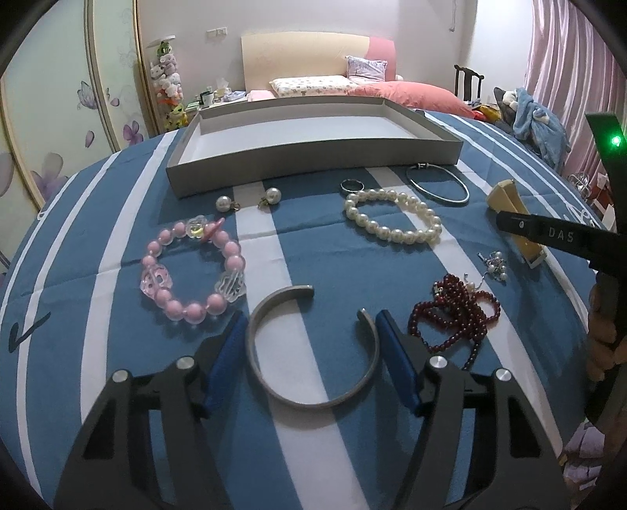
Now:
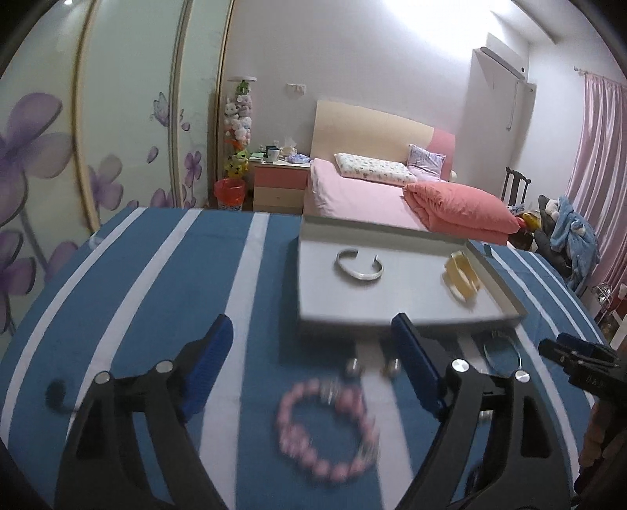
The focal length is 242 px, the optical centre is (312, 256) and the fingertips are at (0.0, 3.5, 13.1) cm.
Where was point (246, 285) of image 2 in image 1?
[146, 180]
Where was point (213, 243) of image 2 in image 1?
[127, 165]
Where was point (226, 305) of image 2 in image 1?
[126, 199]
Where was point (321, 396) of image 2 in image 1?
[188, 235]
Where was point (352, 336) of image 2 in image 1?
[230, 183]
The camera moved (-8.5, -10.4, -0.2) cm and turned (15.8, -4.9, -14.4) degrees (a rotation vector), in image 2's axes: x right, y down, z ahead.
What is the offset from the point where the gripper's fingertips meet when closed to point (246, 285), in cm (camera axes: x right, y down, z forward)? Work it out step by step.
In image 1: (146, 180)
Lens distortion: too large to triangulate
Depth by eye ≈ 27.4 cm
Right of the camera ≈ -7.7 cm
Down from the camera ≈ 3.4 cm
From the fingertips = (right, down, depth) − fingertips = (-7.7, 3.4, 27.4) − (0.0, 3.5, 13.1) = (-7.7, -0.1, 14.3) cm
Between the fingers? no
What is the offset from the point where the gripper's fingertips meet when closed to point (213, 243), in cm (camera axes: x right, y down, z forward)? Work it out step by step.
In image 1: (127, 165)
Lens distortion: too large to triangulate
Depth by eye ≈ 33.5 cm
Right of the camera ≈ -14.6 cm
Down from the camera ≈ -1.9 cm
From the fingertips = (right, down, depth) − fingertips = (-14.6, -1.9, 33.5) − (0.0, 3.5, 13.1) = (-14.6, -5.4, 20.4) cm
Between the fingers? no
